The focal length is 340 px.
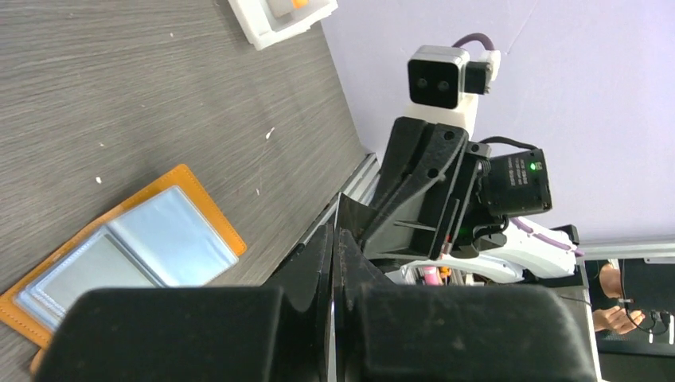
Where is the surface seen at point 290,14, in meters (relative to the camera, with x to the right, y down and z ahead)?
(-0.069, -0.261, 0.504)

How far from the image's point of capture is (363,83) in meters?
0.716

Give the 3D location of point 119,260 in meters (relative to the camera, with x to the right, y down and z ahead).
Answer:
(-0.167, 0.052, 0.261)

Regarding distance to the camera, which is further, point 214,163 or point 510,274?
point 510,274

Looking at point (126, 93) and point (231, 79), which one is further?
point (231, 79)

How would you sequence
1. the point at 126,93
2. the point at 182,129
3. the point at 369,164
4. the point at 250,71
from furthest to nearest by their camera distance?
the point at 369,164 → the point at 250,71 → the point at 182,129 → the point at 126,93

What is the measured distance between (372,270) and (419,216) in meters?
0.170

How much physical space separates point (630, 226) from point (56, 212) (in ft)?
2.933

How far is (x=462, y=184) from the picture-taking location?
0.853 feet

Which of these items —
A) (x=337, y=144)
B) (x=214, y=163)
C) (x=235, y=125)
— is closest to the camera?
(x=214, y=163)

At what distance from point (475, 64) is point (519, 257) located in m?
0.304

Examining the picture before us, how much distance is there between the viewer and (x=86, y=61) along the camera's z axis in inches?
10.83

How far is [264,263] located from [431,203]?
0.248 meters

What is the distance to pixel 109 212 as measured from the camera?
265 mm

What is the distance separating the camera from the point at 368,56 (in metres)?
0.686

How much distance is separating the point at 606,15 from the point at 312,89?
1.575 feet

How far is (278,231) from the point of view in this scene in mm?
458

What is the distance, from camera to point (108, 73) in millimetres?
289

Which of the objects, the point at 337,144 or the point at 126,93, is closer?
the point at 126,93

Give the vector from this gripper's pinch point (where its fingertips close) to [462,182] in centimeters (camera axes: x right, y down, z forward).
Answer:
(9.8, -2.5, 11.1)

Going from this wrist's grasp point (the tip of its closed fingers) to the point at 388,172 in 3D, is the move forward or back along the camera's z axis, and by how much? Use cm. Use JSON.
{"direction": "forward", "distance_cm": 10.0}

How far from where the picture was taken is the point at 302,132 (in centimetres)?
54.7

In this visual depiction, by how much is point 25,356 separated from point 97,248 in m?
0.075

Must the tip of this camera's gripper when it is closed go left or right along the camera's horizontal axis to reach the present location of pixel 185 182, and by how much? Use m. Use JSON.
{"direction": "left", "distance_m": 0.125}

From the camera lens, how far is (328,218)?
0.573m

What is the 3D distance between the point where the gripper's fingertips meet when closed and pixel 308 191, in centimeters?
39.1

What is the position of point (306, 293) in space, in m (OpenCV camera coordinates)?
(-0.007, 0.023, 0.078)
